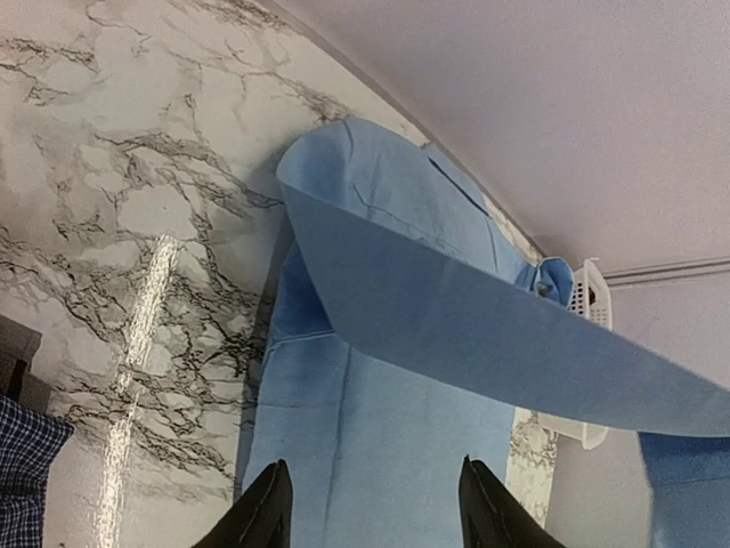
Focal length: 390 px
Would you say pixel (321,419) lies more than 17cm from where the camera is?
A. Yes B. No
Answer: A
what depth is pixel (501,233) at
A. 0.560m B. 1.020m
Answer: A
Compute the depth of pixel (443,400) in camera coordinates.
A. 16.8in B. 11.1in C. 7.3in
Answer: A
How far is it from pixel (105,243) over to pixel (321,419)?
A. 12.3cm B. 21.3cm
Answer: B
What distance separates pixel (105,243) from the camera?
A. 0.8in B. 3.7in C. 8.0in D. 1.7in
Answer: C
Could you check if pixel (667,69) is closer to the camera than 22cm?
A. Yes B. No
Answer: B
